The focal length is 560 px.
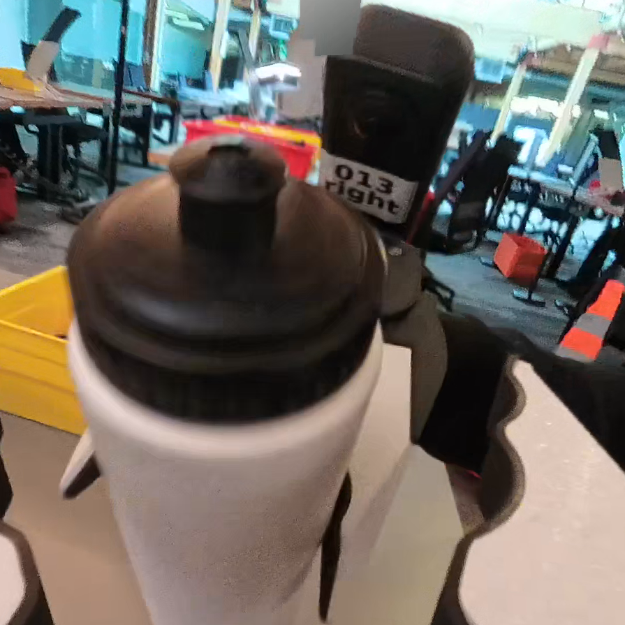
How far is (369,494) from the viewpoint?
173 millimetres

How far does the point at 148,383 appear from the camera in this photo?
10.5 cm

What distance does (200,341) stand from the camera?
0.101m

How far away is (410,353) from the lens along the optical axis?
0.216 meters

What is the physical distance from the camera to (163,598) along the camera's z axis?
16.5 cm

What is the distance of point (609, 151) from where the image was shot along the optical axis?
4689 millimetres

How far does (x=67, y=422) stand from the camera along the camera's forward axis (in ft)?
1.619

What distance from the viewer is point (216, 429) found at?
0.356ft

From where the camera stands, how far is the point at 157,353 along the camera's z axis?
10.2 centimetres

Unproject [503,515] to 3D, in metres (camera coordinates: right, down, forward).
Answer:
(0.028, 0.032, 0.084)
